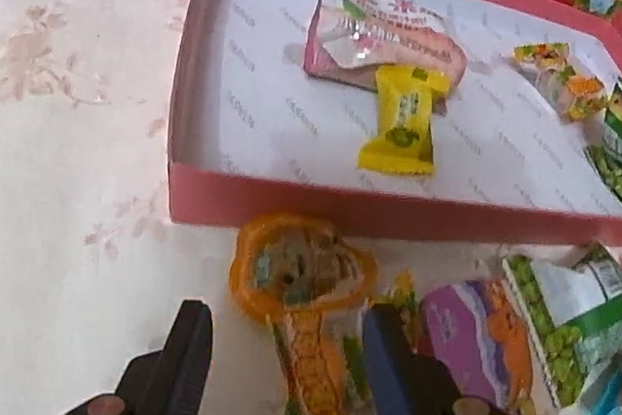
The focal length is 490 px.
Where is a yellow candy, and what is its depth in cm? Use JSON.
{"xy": [401, 122], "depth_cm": 19.0}
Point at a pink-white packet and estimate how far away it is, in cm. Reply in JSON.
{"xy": [382, 39], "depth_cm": 19.9}
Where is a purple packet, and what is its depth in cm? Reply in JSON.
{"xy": [470, 346], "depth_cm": 14.3}
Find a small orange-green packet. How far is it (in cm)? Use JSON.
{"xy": [562, 69], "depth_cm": 24.1}
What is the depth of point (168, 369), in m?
0.090
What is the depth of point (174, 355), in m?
0.094
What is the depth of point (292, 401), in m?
0.124
